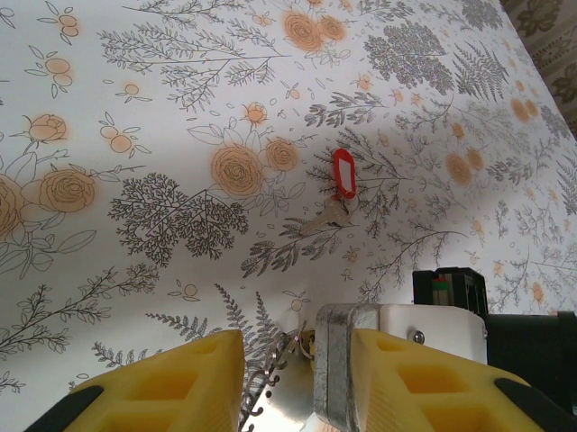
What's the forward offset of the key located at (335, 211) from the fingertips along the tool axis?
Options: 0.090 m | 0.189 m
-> 0.189 m
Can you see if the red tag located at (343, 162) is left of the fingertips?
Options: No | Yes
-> No
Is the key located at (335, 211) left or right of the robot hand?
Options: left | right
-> right
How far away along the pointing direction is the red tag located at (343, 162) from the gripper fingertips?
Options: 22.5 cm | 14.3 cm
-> 22.5 cm
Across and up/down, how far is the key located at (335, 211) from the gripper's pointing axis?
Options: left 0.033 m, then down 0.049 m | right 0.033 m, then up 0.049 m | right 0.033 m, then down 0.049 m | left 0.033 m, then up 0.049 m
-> right 0.033 m, then down 0.049 m
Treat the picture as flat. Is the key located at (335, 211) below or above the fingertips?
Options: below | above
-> above
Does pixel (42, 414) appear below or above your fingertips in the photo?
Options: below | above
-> below
